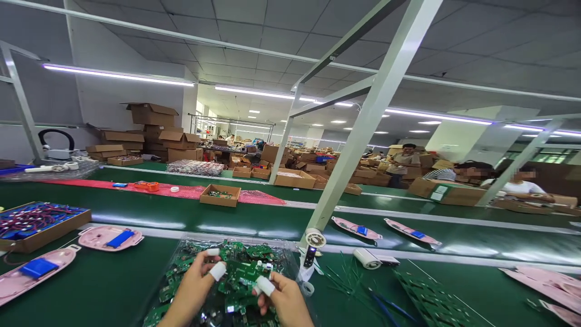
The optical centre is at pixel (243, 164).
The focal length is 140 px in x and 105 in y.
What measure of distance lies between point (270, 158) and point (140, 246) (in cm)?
285.7

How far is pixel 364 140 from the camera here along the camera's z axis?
39.9 cm

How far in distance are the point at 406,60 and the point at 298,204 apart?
91.9 centimetres

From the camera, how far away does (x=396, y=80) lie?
34.3 centimetres

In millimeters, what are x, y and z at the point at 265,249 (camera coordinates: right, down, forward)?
(74, 374, 475)

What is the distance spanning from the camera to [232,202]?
31.83 inches

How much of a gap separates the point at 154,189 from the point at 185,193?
0.19 meters

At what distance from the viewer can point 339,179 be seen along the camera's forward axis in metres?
0.45

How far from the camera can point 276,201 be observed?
0.93 metres

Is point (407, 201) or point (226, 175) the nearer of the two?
point (226, 175)

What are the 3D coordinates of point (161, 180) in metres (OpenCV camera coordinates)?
(-0.722, 0.180, 1.247)

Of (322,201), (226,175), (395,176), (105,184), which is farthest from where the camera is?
(395,176)

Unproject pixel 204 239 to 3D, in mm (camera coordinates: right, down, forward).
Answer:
(-142, 360, 520)

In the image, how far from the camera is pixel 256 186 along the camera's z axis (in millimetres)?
1235

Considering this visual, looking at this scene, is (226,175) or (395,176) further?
(395,176)

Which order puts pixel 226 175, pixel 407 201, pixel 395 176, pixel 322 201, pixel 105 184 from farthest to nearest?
pixel 395 176, pixel 407 201, pixel 226 175, pixel 105 184, pixel 322 201

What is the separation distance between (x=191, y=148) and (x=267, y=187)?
198.1 centimetres

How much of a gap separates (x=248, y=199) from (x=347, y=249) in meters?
0.54

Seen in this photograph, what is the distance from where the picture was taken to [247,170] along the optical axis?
1566 millimetres

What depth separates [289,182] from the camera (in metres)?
1.24

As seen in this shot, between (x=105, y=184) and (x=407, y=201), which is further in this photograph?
(x=407, y=201)

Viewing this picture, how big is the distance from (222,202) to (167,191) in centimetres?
38.8

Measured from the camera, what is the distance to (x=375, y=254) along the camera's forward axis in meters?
0.54
